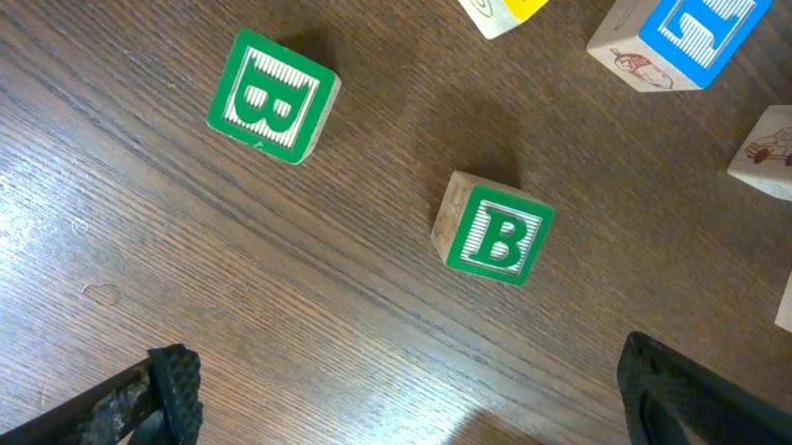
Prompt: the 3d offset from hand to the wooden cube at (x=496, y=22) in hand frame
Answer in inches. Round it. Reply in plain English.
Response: About 1 in to the right, 3 in up and 3 in forward.

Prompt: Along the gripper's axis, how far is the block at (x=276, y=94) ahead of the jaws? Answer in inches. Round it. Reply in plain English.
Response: Around 2 in to go.

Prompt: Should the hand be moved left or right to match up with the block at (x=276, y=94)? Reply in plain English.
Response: Looks like left.

